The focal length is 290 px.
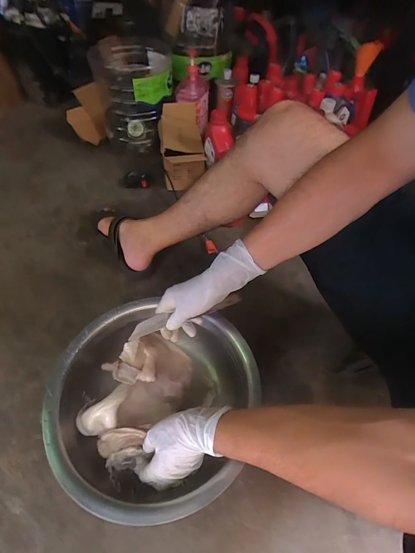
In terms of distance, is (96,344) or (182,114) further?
(182,114)

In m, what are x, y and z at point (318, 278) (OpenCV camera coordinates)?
(0.173, 0.004, 0.449)

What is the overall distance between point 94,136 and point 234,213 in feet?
2.879

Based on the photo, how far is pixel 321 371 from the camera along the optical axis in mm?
575

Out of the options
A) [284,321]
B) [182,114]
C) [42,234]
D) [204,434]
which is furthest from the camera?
[182,114]

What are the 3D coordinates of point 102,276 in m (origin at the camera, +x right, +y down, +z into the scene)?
(-0.263, 0.001, 0.717)

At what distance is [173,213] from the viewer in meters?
0.620

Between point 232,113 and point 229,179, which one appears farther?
point 232,113

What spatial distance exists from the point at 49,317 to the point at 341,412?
63.0cm

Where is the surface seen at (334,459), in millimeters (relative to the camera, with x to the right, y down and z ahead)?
(111, 160, 248)

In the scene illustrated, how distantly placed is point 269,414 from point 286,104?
44.1 centimetres

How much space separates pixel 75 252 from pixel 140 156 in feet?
1.726

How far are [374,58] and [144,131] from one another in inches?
32.64

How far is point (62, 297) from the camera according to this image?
697 mm

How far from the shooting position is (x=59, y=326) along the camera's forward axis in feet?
2.139

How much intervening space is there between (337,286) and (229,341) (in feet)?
0.697

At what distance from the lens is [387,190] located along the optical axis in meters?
0.354

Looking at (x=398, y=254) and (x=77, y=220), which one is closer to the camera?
(x=398, y=254)

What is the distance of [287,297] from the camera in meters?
0.683

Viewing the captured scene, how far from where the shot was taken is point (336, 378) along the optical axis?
0.576 meters

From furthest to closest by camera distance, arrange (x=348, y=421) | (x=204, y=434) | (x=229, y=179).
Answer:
(x=229, y=179), (x=204, y=434), (x=348, y=421)

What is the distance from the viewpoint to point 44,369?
22.83 inches

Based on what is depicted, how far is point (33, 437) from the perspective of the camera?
0.509 m
